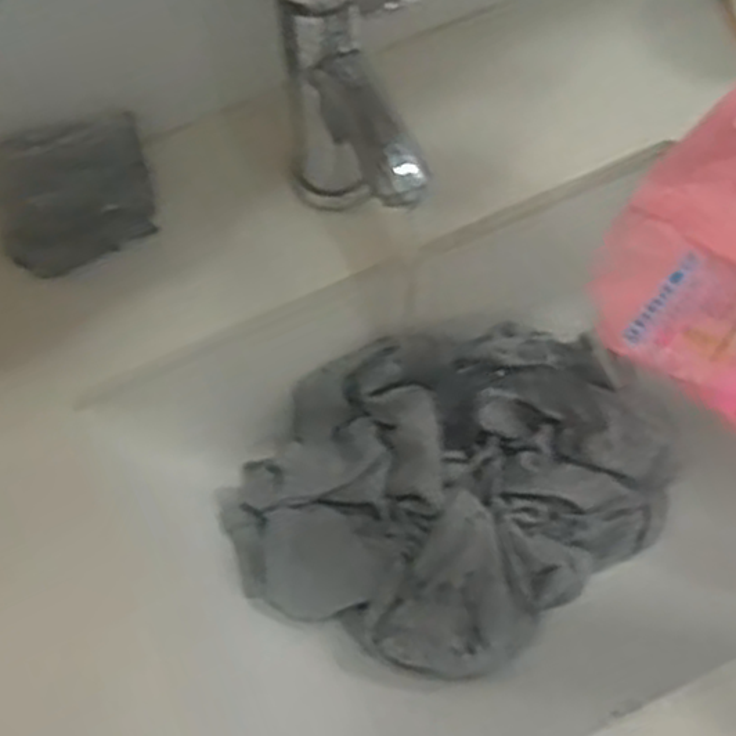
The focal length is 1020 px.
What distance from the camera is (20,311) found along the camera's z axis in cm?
58.6

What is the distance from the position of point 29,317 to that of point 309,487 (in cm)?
19.6

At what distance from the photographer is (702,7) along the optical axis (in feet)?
2.175

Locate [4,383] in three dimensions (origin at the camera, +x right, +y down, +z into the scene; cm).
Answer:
(-20.4, 0.9, 57.6)

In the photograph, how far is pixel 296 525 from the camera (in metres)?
0.627

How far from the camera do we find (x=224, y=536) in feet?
2.129

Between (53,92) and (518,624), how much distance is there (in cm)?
41.4

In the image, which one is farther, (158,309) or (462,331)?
(462,331)

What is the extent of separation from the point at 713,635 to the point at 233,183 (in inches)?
14.70

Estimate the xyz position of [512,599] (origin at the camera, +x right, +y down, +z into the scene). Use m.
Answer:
(0.086, 0.138, 0.616)

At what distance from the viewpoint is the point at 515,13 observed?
2.171ft

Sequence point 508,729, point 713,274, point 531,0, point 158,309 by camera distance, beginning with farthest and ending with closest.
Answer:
point 531,0 > point 158,309 > point 508,729 > point 713,274

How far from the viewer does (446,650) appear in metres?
0.588

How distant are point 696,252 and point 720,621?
242 mm

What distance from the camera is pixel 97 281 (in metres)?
0.597

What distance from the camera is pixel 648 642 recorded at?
57.2 cm

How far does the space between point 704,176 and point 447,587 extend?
29.5cm

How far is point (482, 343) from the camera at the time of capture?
0.673 metres

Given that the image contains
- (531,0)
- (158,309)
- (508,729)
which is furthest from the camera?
(531,0)

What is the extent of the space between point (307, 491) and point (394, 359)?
3.90 inches

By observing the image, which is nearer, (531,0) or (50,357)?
(50,357)

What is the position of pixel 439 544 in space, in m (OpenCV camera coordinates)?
(0.042, 0.104, 0.611)

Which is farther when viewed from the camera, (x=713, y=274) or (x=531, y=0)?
(x=531, y=0)
